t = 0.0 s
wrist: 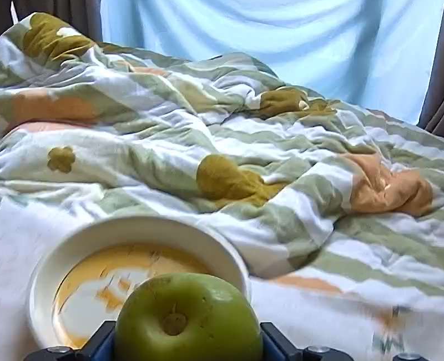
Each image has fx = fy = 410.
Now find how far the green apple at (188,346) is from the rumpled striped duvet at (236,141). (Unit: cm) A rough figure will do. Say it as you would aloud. ninety-three centimetres
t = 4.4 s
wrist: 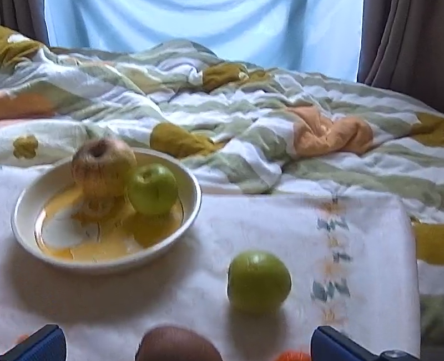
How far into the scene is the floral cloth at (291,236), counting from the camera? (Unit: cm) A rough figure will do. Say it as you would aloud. forty-three centimetres
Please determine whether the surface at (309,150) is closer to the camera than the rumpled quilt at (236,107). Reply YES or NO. YES
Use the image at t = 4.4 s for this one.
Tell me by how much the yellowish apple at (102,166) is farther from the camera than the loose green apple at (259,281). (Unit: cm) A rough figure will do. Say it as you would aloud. ten centimetres
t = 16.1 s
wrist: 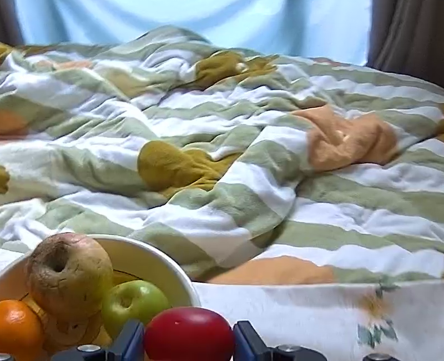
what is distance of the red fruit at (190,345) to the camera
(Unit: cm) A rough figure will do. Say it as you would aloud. twelve centimetres
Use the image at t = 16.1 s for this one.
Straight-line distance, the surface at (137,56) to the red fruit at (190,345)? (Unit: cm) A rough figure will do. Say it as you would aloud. one hundred fourteen centimetres
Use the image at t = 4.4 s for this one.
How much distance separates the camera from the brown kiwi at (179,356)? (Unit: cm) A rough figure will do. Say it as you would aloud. twenty-seven centimetres
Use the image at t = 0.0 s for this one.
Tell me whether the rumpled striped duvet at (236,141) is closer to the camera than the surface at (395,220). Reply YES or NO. NO
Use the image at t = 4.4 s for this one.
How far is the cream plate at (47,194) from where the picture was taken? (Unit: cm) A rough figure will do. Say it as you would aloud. forty-five centimetres
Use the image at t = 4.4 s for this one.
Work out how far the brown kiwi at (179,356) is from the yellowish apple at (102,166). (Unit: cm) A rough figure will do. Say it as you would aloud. twenty-three centimetres
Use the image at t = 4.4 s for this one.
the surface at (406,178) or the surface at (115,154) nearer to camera the surface at (115,154)
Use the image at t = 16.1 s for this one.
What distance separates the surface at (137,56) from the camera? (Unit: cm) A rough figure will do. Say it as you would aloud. one hundred fifteen centimetres
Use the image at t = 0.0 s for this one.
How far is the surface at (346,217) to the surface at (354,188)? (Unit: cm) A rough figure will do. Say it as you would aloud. six centimetres
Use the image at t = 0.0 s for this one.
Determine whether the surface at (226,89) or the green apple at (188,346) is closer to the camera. the green apple at (188,346)
